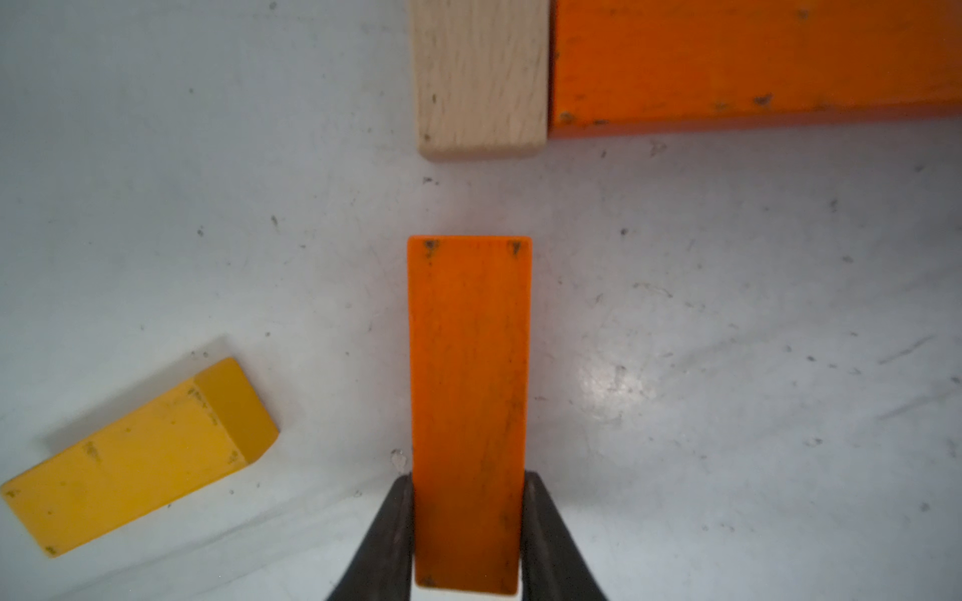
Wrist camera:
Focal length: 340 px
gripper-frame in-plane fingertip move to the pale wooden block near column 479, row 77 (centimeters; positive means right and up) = [0.2, 9.5]
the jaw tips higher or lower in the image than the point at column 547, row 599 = higher
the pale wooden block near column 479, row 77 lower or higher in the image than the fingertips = higher
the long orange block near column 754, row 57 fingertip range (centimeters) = 11.3
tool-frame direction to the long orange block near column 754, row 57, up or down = up
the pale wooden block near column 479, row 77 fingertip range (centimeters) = 9.7
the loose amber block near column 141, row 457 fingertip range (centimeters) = 9.6
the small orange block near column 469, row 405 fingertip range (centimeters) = 3.2
